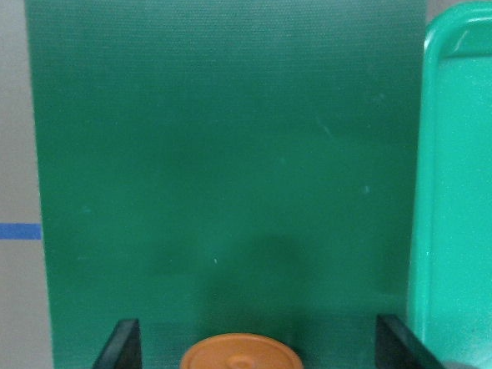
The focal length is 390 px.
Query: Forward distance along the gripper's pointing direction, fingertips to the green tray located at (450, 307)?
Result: About 7.1 cm
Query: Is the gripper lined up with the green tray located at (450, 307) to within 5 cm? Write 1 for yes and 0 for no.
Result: 0
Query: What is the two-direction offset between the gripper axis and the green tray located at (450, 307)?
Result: 12.3 cm to the right, then 2.3 cm down
